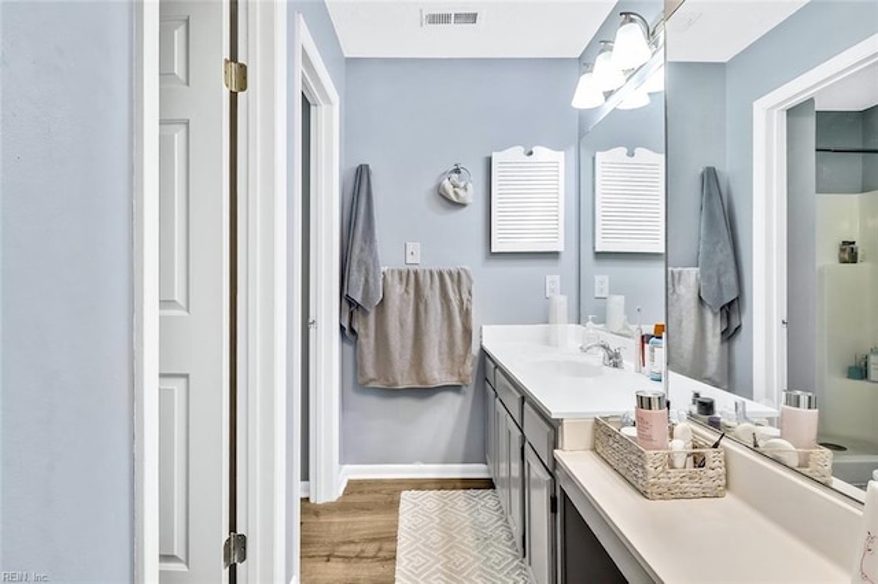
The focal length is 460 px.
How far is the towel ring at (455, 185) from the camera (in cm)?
262.1
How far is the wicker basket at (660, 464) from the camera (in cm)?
103.3
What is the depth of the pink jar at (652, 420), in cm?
111.4
